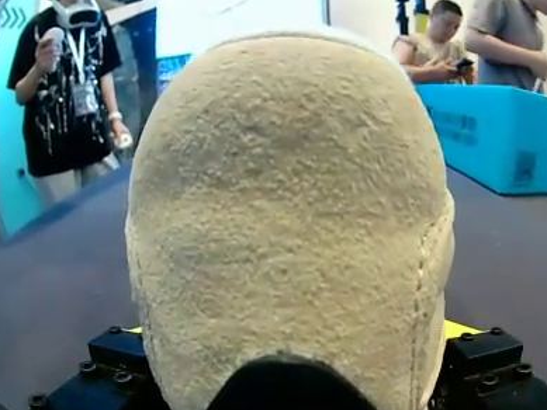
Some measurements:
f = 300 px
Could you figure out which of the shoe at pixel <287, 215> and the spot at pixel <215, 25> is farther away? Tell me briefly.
The spot at pixel <215, 25>, it's more distant.
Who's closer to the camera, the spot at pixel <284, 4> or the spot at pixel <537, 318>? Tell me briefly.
I'd say the spot at pixel <537, 318>.
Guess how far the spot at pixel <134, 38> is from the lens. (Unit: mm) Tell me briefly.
Estimated at 1939 mm.
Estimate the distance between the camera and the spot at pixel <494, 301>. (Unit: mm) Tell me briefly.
Roughly 139 mm.
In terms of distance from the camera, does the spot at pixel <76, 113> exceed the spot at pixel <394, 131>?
yes
